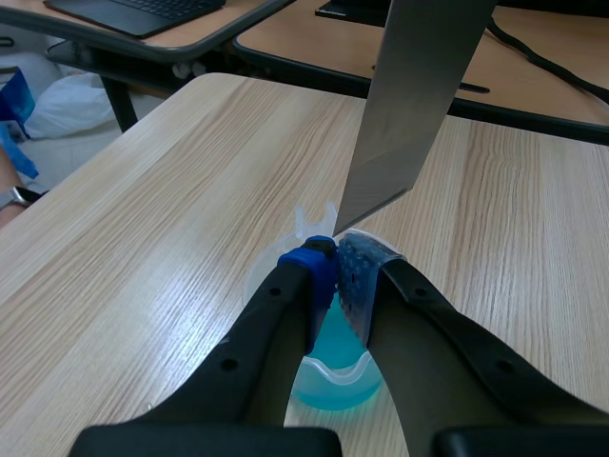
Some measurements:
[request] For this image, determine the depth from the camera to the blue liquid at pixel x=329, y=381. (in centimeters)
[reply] Approximately 20.9cm.
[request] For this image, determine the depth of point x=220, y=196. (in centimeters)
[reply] Approximately 38.2cm.
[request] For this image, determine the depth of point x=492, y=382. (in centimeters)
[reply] Approximately 6.3cm.
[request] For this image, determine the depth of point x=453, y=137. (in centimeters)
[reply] Approximately 45.9cm.
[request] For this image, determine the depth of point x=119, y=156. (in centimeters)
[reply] Approximately 42.8cm.
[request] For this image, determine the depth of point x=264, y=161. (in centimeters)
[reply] Approximately 42.3cm.
